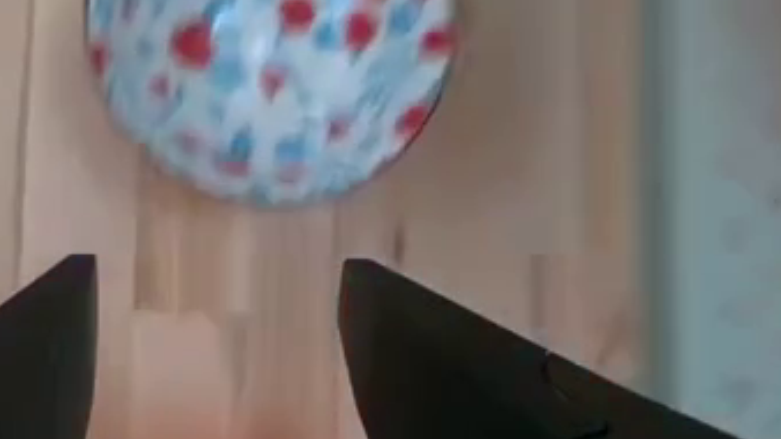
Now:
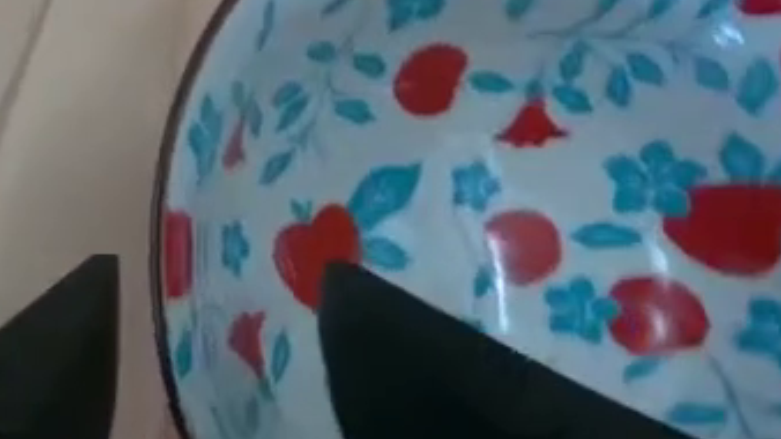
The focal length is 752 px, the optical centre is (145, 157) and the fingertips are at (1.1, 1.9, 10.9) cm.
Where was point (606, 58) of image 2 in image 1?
out of view
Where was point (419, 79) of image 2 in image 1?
out of view
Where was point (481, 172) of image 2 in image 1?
out of view
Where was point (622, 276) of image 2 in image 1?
[342, 13]
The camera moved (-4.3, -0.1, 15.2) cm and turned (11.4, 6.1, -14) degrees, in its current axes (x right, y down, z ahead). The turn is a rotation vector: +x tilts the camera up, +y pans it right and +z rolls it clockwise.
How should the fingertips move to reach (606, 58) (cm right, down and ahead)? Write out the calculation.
Same point in image 1: out of view, so can't triangulate
Estimated depth ≈ 12.4 cm
Right of the camera = (x − centre x) × depth / focal length = (606 − 145) × 12.4 / 752 = 7.6 cm
Down from the camera = (y − centre y) × depth / focal length = (58 − 157) × 12.4 / 752 = -1.6 cm
From the fingertips = (right, down, depth) − fingertips = (7.6, -1.6, 12.4) − (1.1, 1.9, 10.9) = (6.5, -3.5, 1.5) cm
Between the fingers? no
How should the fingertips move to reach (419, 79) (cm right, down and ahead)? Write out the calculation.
Same point in image 1: out of view, so can't triangulate
Estimated depth ≈ 13.0 cm
Right of the camera = (x − centre x) × depth / focal length = (419 − 145) × 13.0 / 752 = 4.7 cm
Down from the camera = (y − centre y) × depth / focal length = (79 − 157) × 13.0 / 752 = -1.3 cm
From the fingertips = (right, down, depth) − fingertips = (4.7, -1.3, 13.0) − (1.1, 1.9, 10.9) = (3.6, -3.2, 2.1) cm
Between the fingers? no
